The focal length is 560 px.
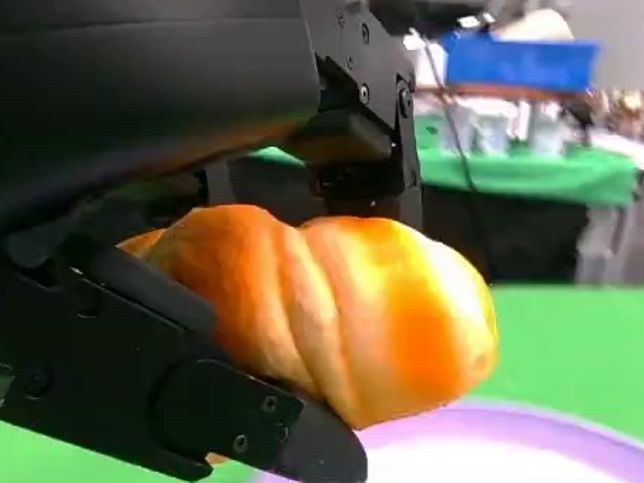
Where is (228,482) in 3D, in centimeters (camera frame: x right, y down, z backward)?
(-4.1, 10.6, -24.0)

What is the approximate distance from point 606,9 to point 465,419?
1.221 meters

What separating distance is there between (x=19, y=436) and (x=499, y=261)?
2.314 feet

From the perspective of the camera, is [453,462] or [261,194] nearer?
[453,462]

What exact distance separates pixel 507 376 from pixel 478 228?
0.495m

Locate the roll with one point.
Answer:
(338, 304)

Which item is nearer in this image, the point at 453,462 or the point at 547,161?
the point at 453,462

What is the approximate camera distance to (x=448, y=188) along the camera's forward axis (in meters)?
0.804

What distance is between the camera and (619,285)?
2.818ft

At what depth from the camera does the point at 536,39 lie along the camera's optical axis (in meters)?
0.915

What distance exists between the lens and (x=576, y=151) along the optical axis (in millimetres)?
865

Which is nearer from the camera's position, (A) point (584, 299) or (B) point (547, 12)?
(A) point (584, 299)

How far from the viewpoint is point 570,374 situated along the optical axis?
35.5 centimetres

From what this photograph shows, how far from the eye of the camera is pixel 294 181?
769 millimetres

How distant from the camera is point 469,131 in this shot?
82.7cm

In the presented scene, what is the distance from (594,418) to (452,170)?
52.9 centimetres

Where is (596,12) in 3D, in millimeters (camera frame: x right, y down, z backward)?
(596, -500, -1230)

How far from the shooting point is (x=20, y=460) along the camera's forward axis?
0.246 meters
